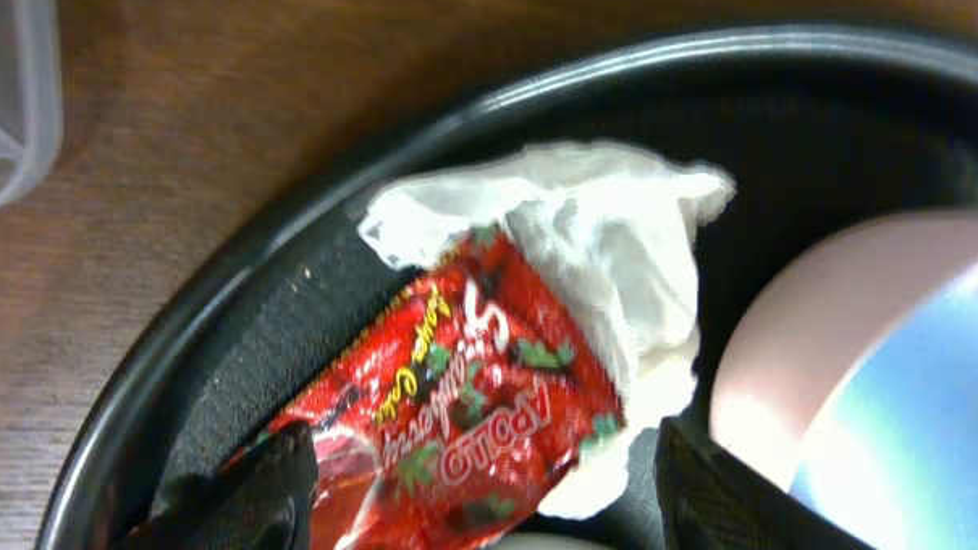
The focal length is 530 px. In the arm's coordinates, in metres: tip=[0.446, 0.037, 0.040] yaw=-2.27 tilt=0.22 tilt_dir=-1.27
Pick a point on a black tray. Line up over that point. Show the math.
Black tray: at (846, 115)
Spot straight below the gripper: (472, 379)
Error right in the image ≈ 0.098 m
Error up in the image ≈ 0.059 m
Image right, in the arm's axes = (cos(yaw), sin(yaw)) = (cos(-2.27), sin(-2.27)) = (-0.644, -0.765)
Image up, in the arm's axes = (-sin(yaw), cos(yaw)) = (0.765, -0.644)
Move = error right × image right + error up × image up = 0.098 × (-0.644, -0.765) + 0.059 × (0.765, -0.644) = (-0.018, -0.113) m
New position = tip + move = (0.446, 0.037) + (-0.018, -0.113) = (0.428, -0.076) m
Distance to move = √((-0.018)² + (-0.113)²) = 0.114 m
Lined up before the move (within 0.02 m)? 0.114 ≥ 0.02, so no
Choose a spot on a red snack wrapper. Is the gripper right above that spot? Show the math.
Red snack wrapper: at (458, 406)
Spot straight below the gripper: (472, 379)
Error right in the image ≈ -0.003 m
Error up in the image ≈ -0.007 m
Image right, in the arm's axes = (cos(yaw), sin(yaw)) = (cos(-2.27), sin(-2.27)) = (-0.644, -0.765)
Image up, in the arm's axes = (-sin(yaw), cos(yaw)) = (0.765, -0.644)
Move = error right × image right + error up × image up = -0.003 × (-0.644, -0.765) + (-0.007) × (0.765, -0.644) = (-0.003, 0.007) m
New position = tip + move = (0.446, 0.037) + (-0.003, 0.007) = (0.443, 0.044) m
Distance to move = √((-0.003)² + 0.007²) = 0.008 m
Lined up (within 0.02 m)? 0.008 < 0.02, so yes
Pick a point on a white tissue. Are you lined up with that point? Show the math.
White tissue: at (597, 207)
Spot straight below the gripper: (472, 379)
Error right in the image ≈ 0.027 m
Error up in the image ≈ 0.040 m
Image right, in the arm's axes = (cos(yaw), sin(yaw)) = (cos(-2.27), sin(-2.27)) = (-0.644, -0.765)
Image up, in the arm's axes = (-sin(yaw), cos(yaw)) = (0.765, -0.644)
Move = error right × image right + error up × image up = 0.027 × (-0.644, -0.765) + 0.040 × (0.765, -0.644) = (0.013, -0.046) m
New position = tip + move = (0.446, 0.037) + (0.013, -0.046) = (0.459, -0.009) m
Distance to move = √(0.013² + (-0.046)²) = 0.048 m
Lined up (within 0.02 m)? 0.048 ≥ 0.02, so no
